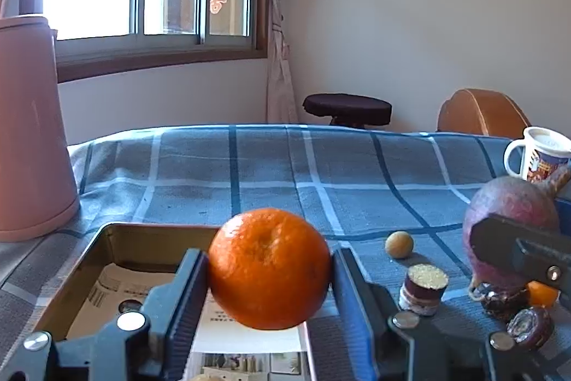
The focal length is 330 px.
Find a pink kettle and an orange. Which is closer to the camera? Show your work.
Pink kettle: pixel (19, 184), depth ≈ 27.5 cm
Orange: pixel (268, 258), depth ≈ 10.8 cm
Comparison: 10.8 < 27.5
Answer: orange
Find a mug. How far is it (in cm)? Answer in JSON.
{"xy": [550, 150], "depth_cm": 36.9}
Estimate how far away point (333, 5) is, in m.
2.358
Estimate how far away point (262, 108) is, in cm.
251.9
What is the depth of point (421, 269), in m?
0.230
